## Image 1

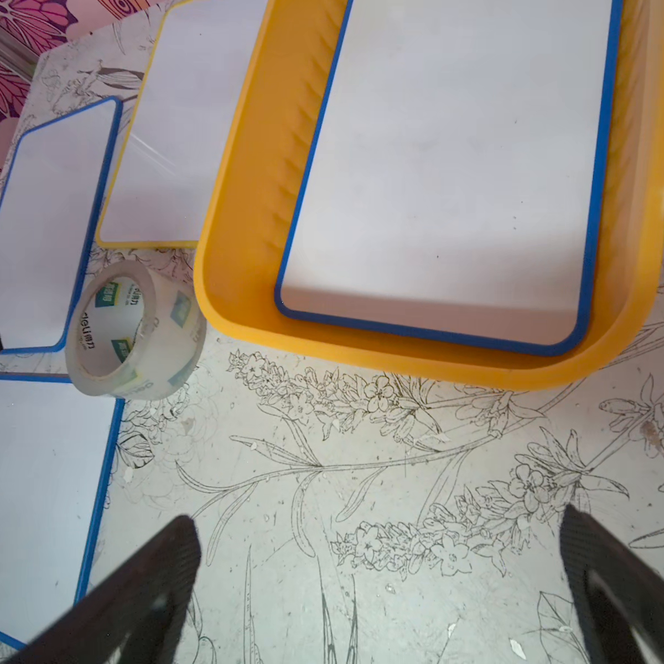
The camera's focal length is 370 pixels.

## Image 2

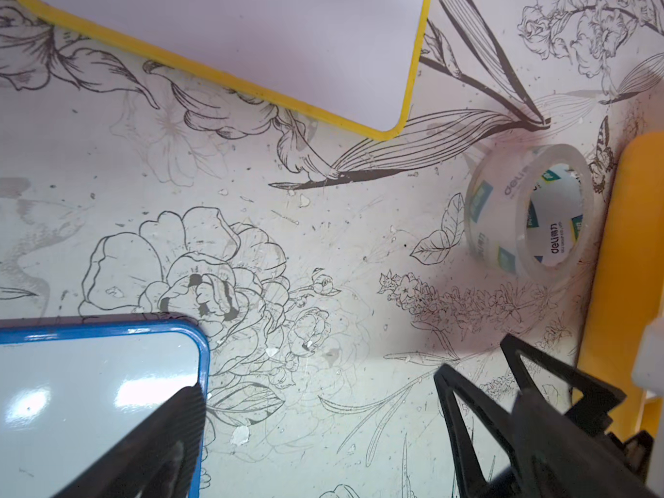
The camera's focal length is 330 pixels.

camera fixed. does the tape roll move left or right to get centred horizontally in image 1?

right

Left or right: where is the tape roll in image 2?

right

